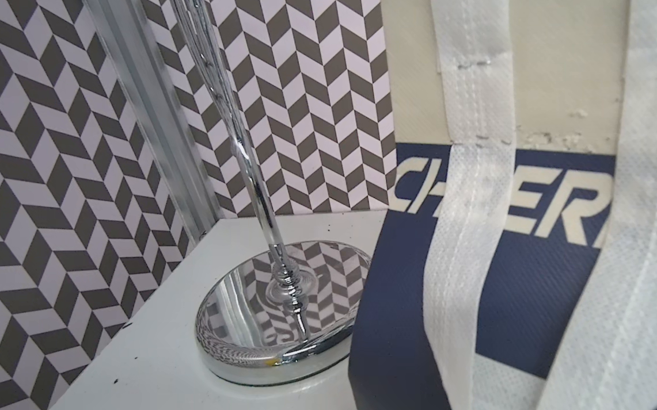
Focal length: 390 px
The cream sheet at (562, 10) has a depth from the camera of ten centimetres.
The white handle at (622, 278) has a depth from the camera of nine centimetres.
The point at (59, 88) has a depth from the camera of forty-four centimetres.
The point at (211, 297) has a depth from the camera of thirty-seven centimetres.
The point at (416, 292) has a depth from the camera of thirteen centimetres.
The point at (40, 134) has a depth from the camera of forty-two centimetres.
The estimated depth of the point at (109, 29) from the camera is forty-six centimetres.
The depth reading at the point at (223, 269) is forty-five centimetres.
